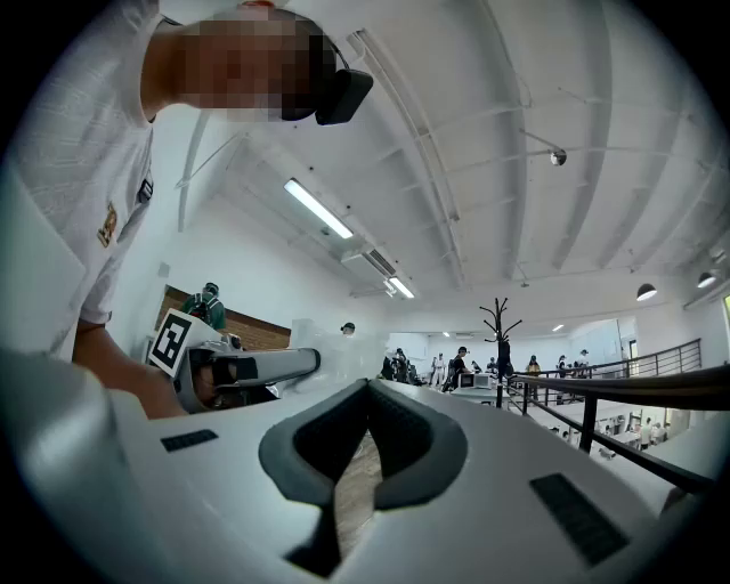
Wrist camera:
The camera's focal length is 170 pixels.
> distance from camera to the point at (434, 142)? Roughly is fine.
approximately 173 centimetres
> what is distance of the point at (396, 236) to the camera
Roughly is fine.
approximately 362 centimetres
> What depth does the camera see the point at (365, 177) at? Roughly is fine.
approximately 245 centimetres
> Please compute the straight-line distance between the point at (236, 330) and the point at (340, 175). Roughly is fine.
approximately 321 centimetres
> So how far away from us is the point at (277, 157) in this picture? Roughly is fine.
approximately 194 centimetres
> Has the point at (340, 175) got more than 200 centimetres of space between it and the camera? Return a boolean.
true
